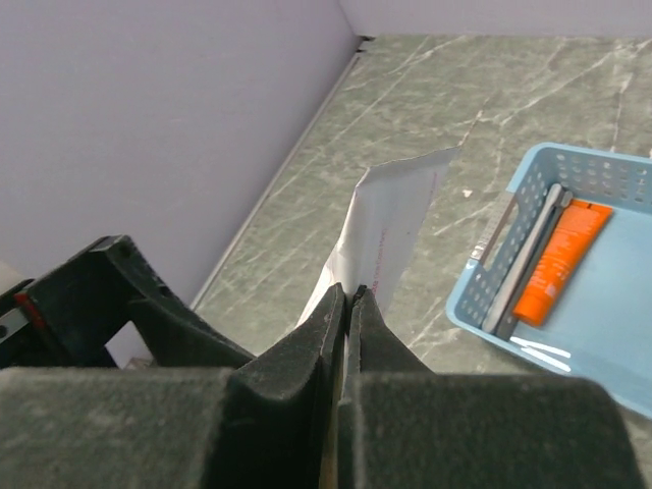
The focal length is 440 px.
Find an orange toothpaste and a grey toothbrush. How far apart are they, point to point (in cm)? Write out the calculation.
Orange toothpaste: at (564, 260), depth ~ 44.5 cm
Grey toothbrush: at (529, 260), depth ~ 47.4 cm
Difference across the image ~ 2.6 cm
Depth difference = 47.4 - 44.5 = 2.9 cm
Distance = sqrt(difference across the image**2 + depth difference**2) = sqrt(2.6**2 + 2.9**2) = 3.9 cm
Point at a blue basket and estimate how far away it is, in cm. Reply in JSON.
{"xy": [641, 173], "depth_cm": 40.8}
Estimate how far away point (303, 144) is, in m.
0.764
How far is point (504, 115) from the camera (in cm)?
59.5
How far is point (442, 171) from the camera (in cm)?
16.4
